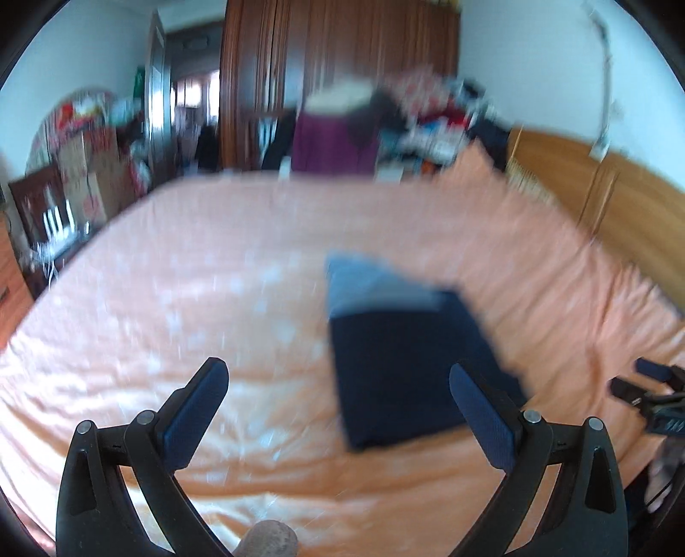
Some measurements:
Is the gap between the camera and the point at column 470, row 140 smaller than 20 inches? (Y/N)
N.

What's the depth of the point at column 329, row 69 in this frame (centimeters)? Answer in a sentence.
The point at column 329, row 69 lies at roughly 158.7 centimeters from the camera.

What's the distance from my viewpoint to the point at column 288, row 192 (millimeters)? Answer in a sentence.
Along the camera's viewing axis, the point at column 288, row 192 is 992 millimeters out.

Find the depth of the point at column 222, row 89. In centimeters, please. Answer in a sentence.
Measured from the camera, the point at column 222, row 89 is 153.3 centimeters away.

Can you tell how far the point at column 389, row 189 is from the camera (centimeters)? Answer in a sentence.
The distance from the camera to the point at column 389, row 189 is 112.5 centimeters.

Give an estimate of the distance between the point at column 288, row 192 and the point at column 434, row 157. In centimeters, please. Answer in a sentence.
The distance from the point at column 288, row 192 to the point at column 434, row 157 is 95.4 centimeters.

